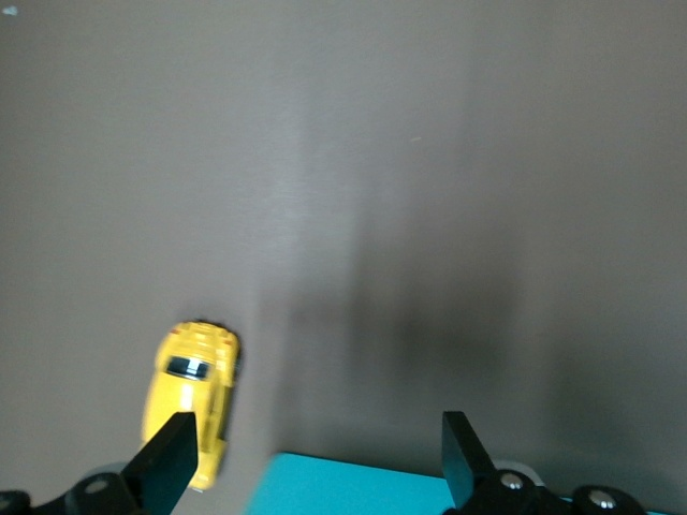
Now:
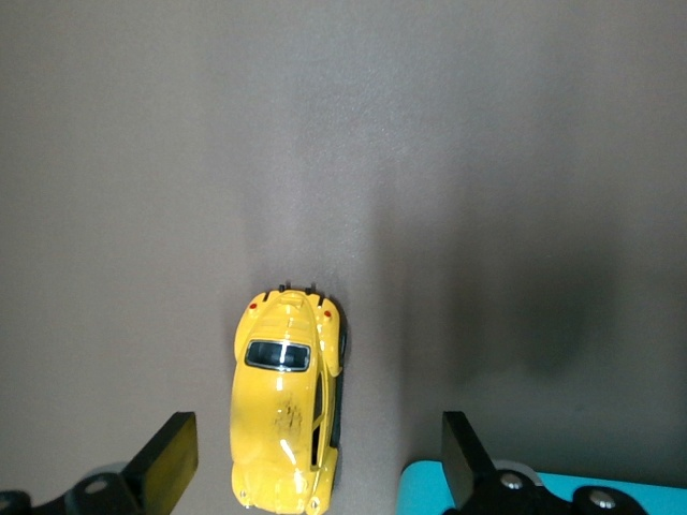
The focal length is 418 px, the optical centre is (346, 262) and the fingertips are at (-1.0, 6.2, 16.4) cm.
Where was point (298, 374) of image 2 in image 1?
[200, 383]
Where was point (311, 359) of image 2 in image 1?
[212, 373]
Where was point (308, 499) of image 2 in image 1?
[198, 472]
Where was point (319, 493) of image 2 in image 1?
[207, 469]
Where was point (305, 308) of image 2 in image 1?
[213, 337]
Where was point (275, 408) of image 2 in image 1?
[182, 401]
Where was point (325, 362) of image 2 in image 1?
[223, 376]
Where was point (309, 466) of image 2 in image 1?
[202, 448]
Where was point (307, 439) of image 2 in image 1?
[202, 428]
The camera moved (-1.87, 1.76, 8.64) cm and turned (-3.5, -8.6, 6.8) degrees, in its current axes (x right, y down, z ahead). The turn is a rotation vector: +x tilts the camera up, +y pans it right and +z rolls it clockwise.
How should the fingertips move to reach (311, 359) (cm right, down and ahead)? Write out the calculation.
In image 1: (212, 373)
Lens distortion: small, but the parallax is too slight for a reliable depth
Depth by eye ~ 16.9 cm
Right of the camera = (x - centre x) * depth / focal length = (311 - 346) * 16.9 / 418 = -1.4 cm
Down from the camera = (y - centre y) * depth / focal length = (359 - 262) * 16.9 / 418 = 3.9 cm
From the fingertips = (right, down, depth) - fingertips = (-1.4, 3.9, 16.9) - (-1.0, 6.2, 16.4) = (-0.4, -2.3, 0.5) cm
Would closing now pinch that exact spot? no
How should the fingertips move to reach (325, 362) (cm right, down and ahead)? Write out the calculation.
In image 1: (223, 376)
Lens distortion: small
With the camera's turn undone = (223, 376) rotated by (3.5, 8.6, -6.8) degrees = (302, 356)
Parallax in x = 302 - 325 = -23 px
Pixels from centre = 302 - 346 = -44 px
Depth = (focal length * move right - pixels from centre * move ahead) / parallax = (418 * (-1.87) - (-44) * 8.64) / (-23) = (-781.66 - (-380.16)) / (-23) = -401.5 / (-23) = 17.5 cm
Right of the camera = (x - centre x) * depth / focal length = (325 - 346) * 17.5 / 418 = -0.9 cm
Down from the camera = (y - centre y) * depth / focal length = (362 - 262) * 17.5 / 418 = 4.2 cm
From the fingertips = (right, down, depth) - fingertips = (-0.9, 4.2, 17.5) - (-1.0, 6.2, 16.4) = (0.1, -2.0, 1.1) cm
Would closing now pinch that exact spot? no
